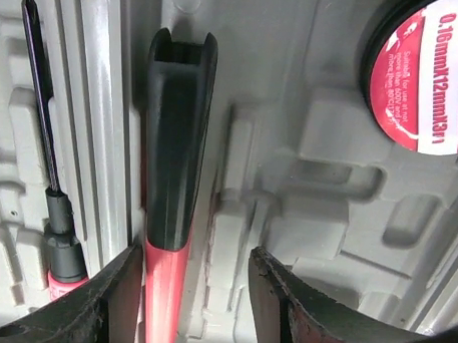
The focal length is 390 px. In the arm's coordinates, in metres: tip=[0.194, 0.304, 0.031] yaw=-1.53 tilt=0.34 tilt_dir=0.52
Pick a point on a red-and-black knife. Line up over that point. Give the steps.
Red-and-black knife: pixel (176, 168)
Spot straight below the gripper: (194, 254)
Gap right in the image ≈ -0.003 m
Gap up in the image ≈ 0.042 m
Image right, in the arm's axes = (cos(yaw), sin(yaw)) = (cos(-1.53), sin(-1.53)) = (0.041, -0.999)
Image up, in the arm's axes = (-sin(yaw), cos(yaw)) = (0.999, 0.041)
Move = gap right × image right + gap up × image up = -0.003 × (0.041, -0.999) + 0.042 × (0.999, 0.041) = (0.042, 0.005) m
Goal = tip + move = (0.194, 0.304) + (0.042, 0.005) = (0.236, 0.309) m
Distance to move = √(0.042² + 0.005²) = 0.042 m
Lined up before the move (within 0.02 m)? 0.042 ≥ 0.02, so no
